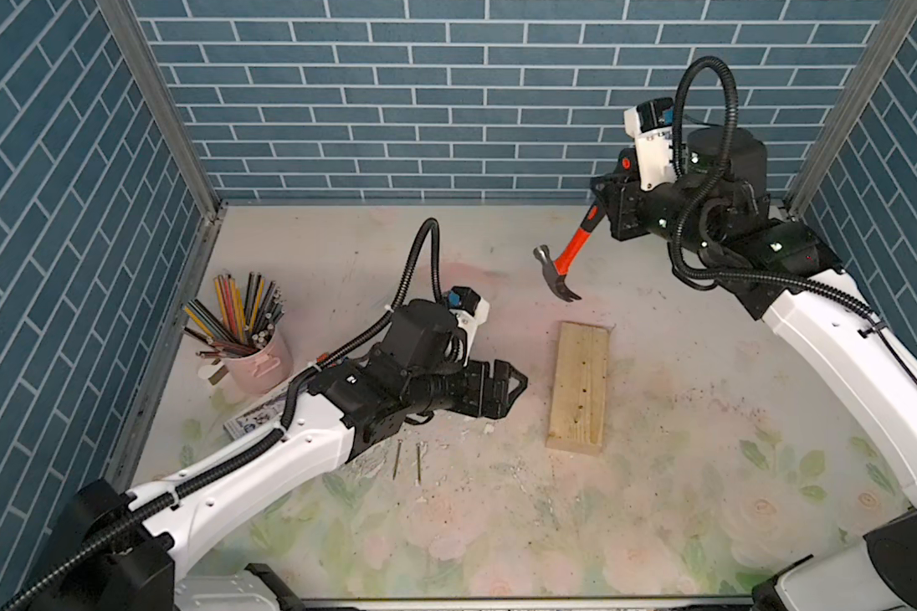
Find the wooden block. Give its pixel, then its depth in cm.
(576, 422), 89.8 cm
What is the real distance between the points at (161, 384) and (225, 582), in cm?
48.4
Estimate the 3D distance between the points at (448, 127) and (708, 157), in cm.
66.4
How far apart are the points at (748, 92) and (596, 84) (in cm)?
27.1
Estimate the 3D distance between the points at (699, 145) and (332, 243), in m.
0.78
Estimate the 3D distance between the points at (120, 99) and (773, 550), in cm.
117.4
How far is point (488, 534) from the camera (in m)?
0.84
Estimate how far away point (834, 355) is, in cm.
48.4
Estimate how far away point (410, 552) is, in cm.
82.5
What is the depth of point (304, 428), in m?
0.54
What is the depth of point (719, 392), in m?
0.98
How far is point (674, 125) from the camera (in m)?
0.62
